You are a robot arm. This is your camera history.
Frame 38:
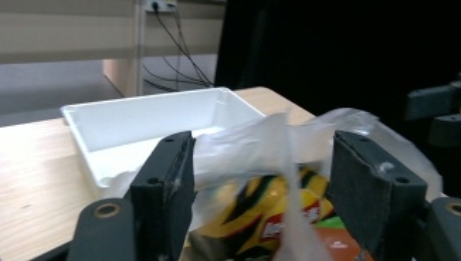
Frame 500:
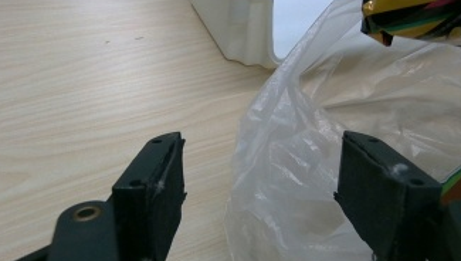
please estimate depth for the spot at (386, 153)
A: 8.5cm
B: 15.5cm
A: 8.5cm
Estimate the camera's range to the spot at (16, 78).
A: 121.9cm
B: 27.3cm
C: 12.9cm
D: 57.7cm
B: 27.3cm
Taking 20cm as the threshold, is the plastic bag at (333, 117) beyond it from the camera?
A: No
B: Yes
B: Yes
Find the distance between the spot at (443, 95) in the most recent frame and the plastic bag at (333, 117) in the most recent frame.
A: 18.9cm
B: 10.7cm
B: 10.7cm
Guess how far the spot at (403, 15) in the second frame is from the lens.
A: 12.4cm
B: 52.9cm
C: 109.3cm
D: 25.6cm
A: 12.4cm
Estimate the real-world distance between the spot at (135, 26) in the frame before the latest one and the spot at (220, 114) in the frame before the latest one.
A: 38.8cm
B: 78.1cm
B: 78.1cm
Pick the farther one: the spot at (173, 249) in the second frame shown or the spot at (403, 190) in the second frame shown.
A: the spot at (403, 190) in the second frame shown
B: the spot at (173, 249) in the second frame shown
B: the spot at (173, 249) in the second frame shown
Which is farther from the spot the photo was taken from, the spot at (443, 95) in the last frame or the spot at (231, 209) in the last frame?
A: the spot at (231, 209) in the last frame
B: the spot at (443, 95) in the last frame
B: the spot at (443, 95) in the last frame
